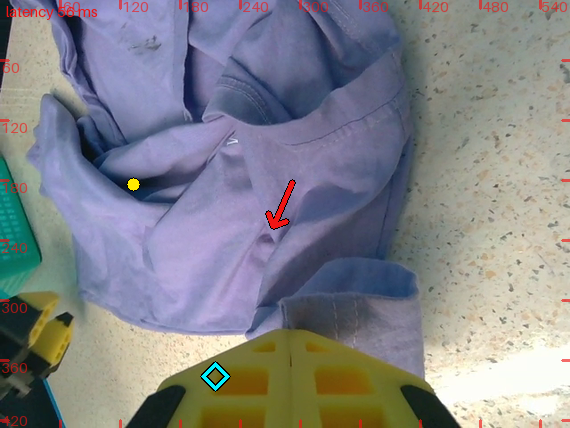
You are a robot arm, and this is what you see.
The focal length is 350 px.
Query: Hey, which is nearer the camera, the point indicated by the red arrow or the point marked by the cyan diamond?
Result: The point marked by the cyan diamond.
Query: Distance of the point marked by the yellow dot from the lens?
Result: 0.298 m.
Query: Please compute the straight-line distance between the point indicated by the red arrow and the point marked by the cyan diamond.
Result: 0.146 m.
